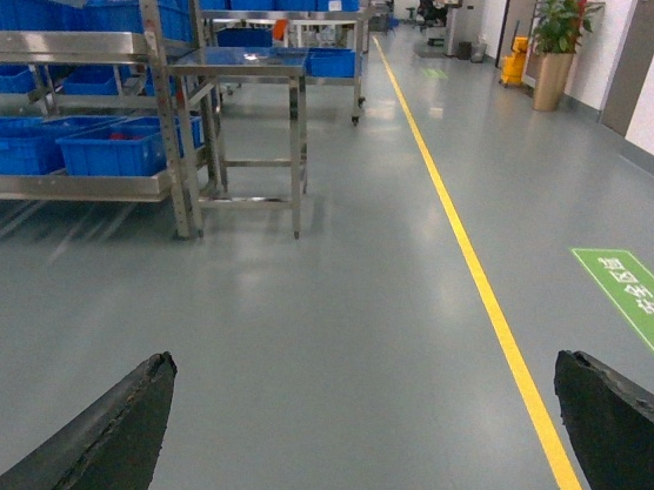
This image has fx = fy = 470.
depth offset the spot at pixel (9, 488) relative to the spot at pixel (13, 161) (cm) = -192.5
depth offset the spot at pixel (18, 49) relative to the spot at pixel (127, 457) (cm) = 163.2
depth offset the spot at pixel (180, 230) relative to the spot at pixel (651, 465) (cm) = 214.2
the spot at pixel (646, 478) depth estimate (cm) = 7.7
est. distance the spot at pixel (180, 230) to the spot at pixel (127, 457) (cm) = 224.1
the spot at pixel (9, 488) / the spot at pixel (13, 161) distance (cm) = 234.6
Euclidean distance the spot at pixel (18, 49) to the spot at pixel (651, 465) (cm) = 213.8
